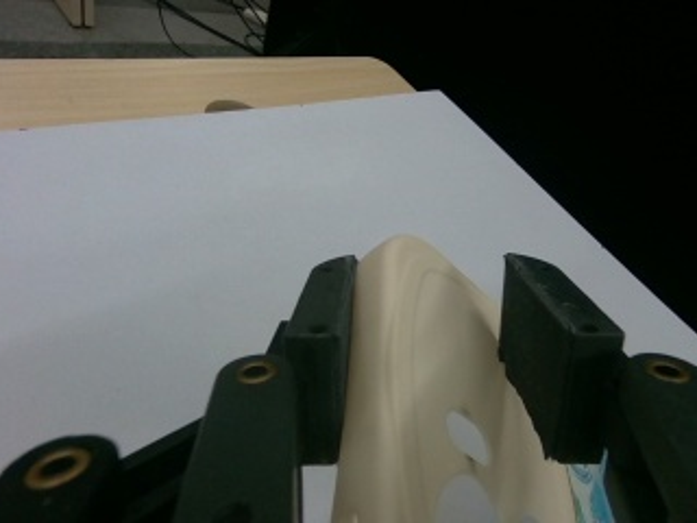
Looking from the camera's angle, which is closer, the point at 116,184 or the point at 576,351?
the point at 576,351

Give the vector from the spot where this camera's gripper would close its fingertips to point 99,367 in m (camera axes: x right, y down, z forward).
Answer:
(-0.130, 0.039, 0.108)

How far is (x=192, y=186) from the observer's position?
31.0 cm

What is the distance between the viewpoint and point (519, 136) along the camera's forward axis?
1.038 metres

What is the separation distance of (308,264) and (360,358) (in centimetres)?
21.9

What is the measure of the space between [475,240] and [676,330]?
0.207 meters

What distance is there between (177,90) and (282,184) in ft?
0.456

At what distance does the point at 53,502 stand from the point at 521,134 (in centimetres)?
110.9

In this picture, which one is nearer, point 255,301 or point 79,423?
point 79,423

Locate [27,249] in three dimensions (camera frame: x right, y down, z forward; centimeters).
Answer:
(-15.6, -0.6, 24.5)

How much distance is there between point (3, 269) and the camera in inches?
9.22

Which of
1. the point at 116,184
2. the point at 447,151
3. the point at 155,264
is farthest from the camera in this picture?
the point at 447,151

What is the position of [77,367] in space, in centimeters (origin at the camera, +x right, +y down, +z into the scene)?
(-11.8, 4.6, 21.7)

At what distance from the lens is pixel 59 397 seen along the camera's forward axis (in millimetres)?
207

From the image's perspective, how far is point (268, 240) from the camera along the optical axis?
303 mm

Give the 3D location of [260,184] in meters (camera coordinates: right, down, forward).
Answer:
(-0.060, -0.053, 0.333)

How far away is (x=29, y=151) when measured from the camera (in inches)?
11.13

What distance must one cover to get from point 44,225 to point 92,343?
74mm

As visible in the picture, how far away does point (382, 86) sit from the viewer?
1.760 ft

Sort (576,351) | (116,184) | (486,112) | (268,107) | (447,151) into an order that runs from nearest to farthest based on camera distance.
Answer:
(576,351), (116,184), (268,107), (447,151), (486,112)

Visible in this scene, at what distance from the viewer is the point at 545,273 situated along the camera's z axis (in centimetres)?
9.1

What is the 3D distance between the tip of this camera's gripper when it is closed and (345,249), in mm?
211

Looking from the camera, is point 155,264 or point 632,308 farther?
point 632,308

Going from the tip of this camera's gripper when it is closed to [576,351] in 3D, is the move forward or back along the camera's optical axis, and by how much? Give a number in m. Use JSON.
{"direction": "back", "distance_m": 0.041}

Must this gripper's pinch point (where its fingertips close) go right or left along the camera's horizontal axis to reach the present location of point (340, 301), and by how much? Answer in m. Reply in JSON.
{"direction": "left", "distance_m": 0.021}

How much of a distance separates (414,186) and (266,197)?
134 millimetres

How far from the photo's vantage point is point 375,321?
90 mm
